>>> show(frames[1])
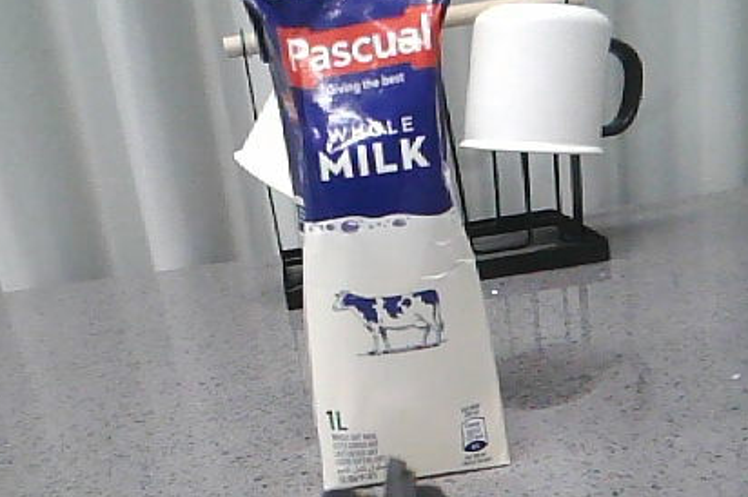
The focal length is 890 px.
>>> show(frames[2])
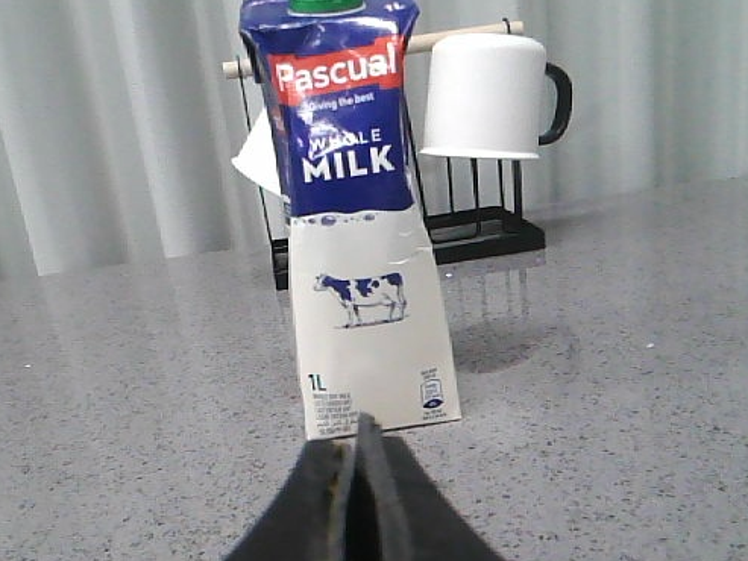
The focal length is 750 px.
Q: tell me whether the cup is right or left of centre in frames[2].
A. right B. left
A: A
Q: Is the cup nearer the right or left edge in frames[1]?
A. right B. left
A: A
